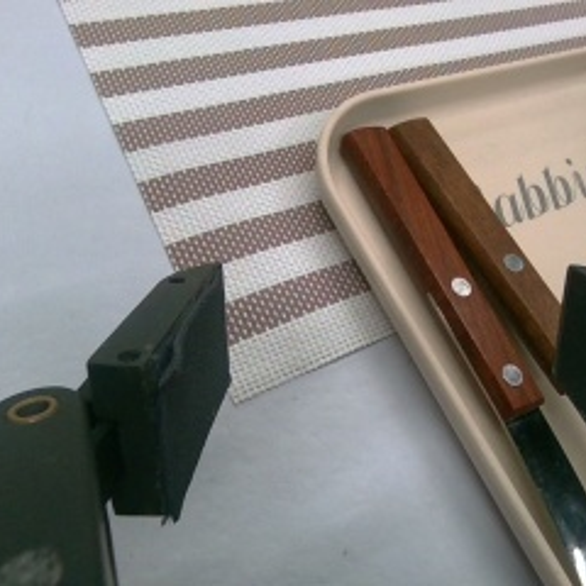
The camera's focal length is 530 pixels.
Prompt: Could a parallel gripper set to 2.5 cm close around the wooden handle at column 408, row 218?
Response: yes

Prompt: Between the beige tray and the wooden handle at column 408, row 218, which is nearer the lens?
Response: the wooden handle

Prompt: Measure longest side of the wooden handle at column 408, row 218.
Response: 10 cm

